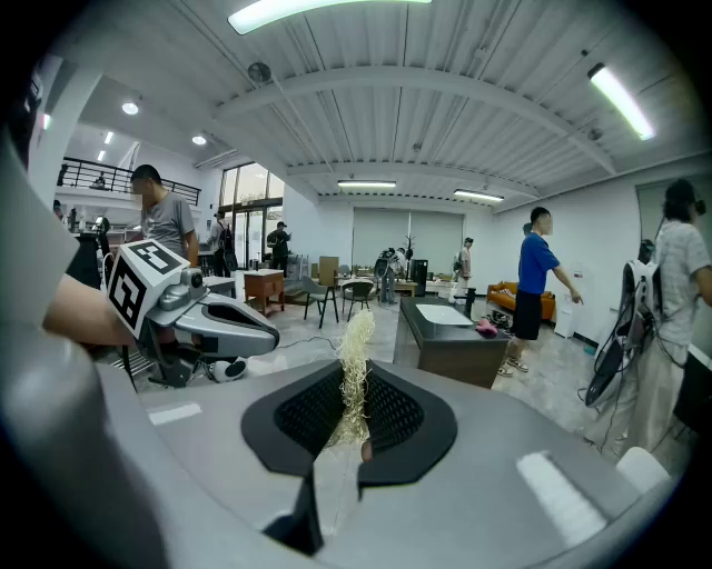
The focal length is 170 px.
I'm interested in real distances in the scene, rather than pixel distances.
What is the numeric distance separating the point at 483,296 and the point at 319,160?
5817 mm

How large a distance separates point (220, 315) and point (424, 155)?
3.340 metres

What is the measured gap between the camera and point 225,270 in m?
3.033

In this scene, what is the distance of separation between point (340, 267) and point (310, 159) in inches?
119.76

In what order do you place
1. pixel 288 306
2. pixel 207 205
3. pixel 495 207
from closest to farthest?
pixel 288 306
pixel 495 207
pixel 207 205

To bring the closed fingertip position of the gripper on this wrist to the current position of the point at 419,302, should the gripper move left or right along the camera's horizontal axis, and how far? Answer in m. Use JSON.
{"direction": "right", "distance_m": 0.510}

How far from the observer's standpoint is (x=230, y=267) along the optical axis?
3.086 metres

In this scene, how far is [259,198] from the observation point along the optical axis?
5.430 metres

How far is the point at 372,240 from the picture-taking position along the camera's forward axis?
5.121m

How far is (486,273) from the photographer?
177.63 inches

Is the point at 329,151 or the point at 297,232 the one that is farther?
the point at 297,232

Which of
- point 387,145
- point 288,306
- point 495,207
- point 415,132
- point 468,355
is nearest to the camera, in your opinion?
point 468,355

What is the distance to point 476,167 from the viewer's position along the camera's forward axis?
2.393 meters

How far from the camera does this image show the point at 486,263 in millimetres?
4496

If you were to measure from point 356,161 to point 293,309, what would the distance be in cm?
306.5

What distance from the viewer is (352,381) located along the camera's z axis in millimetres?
93

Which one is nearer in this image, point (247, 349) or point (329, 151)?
point (247, 349)

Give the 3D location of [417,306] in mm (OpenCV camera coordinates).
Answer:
(457, 209, 1232)

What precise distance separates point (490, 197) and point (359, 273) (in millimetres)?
3789

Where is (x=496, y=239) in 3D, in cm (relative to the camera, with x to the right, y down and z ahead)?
(420.7, -118.9, 418.7)

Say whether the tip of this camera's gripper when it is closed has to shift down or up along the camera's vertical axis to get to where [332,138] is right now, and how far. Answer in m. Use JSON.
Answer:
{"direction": "up", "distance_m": 2.219}

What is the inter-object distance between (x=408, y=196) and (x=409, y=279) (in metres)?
2.481

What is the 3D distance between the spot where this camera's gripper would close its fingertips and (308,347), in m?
2.038

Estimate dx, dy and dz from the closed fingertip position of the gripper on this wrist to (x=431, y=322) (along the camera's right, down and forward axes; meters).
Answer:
(0.421, 0.197, 0.785)

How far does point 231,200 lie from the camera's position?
5562mm

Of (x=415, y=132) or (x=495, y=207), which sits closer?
(x=415, y=132)

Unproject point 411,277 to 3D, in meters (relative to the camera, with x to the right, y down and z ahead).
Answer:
(1.525, -0.042, 4.686)
